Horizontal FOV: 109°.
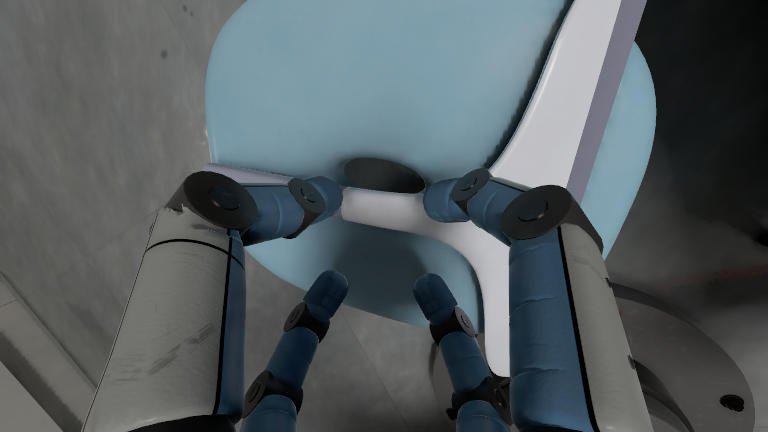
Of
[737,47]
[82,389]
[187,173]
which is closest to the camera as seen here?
[737,47]

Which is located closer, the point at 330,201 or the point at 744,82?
the point at 330,201

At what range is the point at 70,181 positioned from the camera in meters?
0.78

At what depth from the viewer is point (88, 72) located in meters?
0.63

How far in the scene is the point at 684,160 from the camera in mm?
370

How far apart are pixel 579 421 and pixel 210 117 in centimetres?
26.7

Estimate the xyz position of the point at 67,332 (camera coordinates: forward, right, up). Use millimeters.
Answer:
(1127, -1279, -471)

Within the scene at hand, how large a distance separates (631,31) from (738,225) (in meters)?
0.45

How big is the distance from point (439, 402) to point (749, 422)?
18.38 inches

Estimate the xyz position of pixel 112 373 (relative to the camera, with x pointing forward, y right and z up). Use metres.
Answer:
(0.040, -0.039, -0.022)

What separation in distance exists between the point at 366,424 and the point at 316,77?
872 mm

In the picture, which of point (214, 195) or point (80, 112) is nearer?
point (214, 195)

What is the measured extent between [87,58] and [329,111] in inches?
31.31

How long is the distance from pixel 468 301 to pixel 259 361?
813 millimetres

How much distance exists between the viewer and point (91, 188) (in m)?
0.76

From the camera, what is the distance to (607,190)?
157 millimetres

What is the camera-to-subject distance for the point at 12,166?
0.84 m

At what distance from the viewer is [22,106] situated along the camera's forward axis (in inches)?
28.88

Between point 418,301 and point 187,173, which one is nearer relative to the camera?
point 418,301

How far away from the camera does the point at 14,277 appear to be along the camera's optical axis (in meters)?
1.10

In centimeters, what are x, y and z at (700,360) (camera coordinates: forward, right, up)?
(40.5, 45.9, -21.0)

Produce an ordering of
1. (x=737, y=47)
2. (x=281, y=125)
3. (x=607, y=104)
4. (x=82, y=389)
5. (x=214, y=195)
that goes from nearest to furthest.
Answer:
1. (x=214, y=195)
2. (x=607, y=104)
3. (x=281, y=125)
4. (x=737, y=47)
5. (x=82, y=389)

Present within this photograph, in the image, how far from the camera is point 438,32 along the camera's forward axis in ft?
0.51
